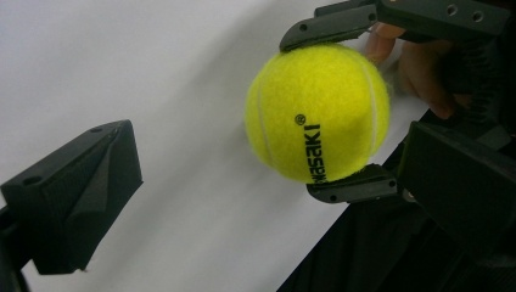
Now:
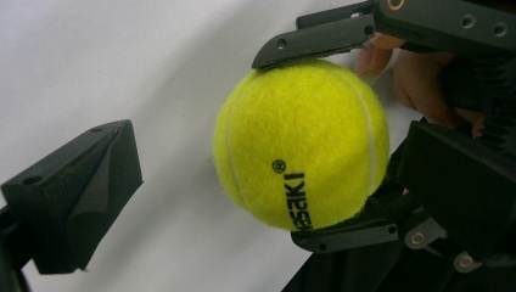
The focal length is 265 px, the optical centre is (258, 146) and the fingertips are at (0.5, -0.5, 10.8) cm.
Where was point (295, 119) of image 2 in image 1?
[313, 83]
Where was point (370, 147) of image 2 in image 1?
[372, 108]
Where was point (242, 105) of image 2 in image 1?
[271, 75]
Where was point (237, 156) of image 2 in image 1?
[267, 114]
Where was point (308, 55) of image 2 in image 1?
[324, 37]
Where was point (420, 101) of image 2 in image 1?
[421, 88]
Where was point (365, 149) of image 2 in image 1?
[368, 108]
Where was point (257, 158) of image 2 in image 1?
[283, 114]
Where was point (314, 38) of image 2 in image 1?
[329, 23]
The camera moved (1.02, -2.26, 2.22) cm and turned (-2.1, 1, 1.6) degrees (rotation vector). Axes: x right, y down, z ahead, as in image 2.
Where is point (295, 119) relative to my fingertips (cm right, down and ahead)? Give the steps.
In image 1: (313, 83)
Lens distortion: small
Corrected for the turn = (313, 83) rotated by (2.1, -1, -1.6) degrees = (307, 71)
Disparity in y = 71 − 119 = -48 px
Pixels from centre = 71 − 146 = -75 px
Depth = (focal length × move down − pixels from centre × move ahead) ÷ disparity = (265 × (-2.26) − (-75) × 2.22) ÷ (-48) = (-598.9 − (-166.5)) ÷ (-48) = -432.4 ÷ (-48) = 9.0 cm
Right of the camera = (x − centre x) × depth ÷ focal length = (295 − 258) × 9.0 ÷ 265 = 1.3 cm
Down from the camera = (y − centre y) × depth ÷ focal length = (119 − 146) × 9.0 ÷ 265 = -0.9 cm
From the fingertips = (right, down, depth) − fingertips = (1.3, -0.9, 9.0) − (0.5, -0.5, 10.8) = (0.8, -0.4, -1.8) cm
Would closing now pinch that exact spot? yes
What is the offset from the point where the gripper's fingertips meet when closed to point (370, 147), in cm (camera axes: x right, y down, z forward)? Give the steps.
In image 1: (372, 108)
Lens distortion: small
Corrected for the turn = (372, 108) rotated by (2.1, -1, -1.6) degrees = (366, 95)
Disparity in y = 95 − 147 = -52 px
Pixels from centre = 95 − 146 = -51 px
Depth = (focal length × move down − pixels from centre × move ahead) ÷ disparity = (265 × (-2.26) − (-51) × 2.22) ÷ (-52) = (-598.9 − (-113.22)) ÷ (-52) = -485.68 ÷ (-52) = 9.3 cm
Right of the camera = (x − centre x) × depth ÷ focal length = (370 − 258) × 9.3 ÷ 265 = 3.9 cm
Down from the camera = (y − centre y) × depth ÷ focal length = (147 − 146) × 9.3 ÷ 265 = 0.0 cm
From the fingertips = (right, down, depth) − fingertips = (3.9, 0.0, 9.3) − (0.5, -0.5, 10.8) = (3.4, 0.5, -1.5) cm
Would closing now pinch that exact spot? maybe
